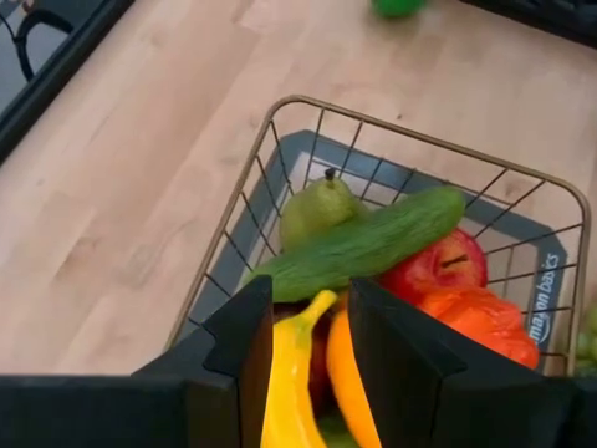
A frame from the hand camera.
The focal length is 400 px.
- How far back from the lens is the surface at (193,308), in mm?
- Looks like 342 millimeters.
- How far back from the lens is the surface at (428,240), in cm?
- The surface at (428,240) sits about 28.6 centimeters away.
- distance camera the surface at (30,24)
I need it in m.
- Estimated at 1.157 meters.
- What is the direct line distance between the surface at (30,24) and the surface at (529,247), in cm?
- It comes to 142.4 centimeters.
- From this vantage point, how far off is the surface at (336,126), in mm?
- Roughly 423 millimeters from the viewpoint.
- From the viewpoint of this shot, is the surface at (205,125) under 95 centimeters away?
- yes
